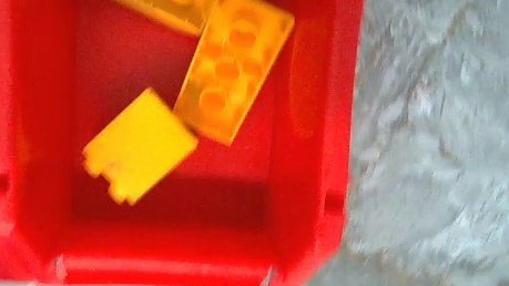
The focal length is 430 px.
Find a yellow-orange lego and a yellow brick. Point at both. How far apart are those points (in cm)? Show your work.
Yellow-orange lego: pixel (246, 31), depth ≈ 18.2 cm
Yellow brick: pixel (145, 142), depth ≈ 18.4 cm
Offset across the image ≈ 6.3 cm
Depth offset = 18.4 − 18.2 = 0.2 cm
Straight-line distance = √(offset across the image² + depth offset²) = √(6.3² + 0.2²) = 6.3 cm
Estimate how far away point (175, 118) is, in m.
0.195
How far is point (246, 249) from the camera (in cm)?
19.6
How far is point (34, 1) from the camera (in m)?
0.148
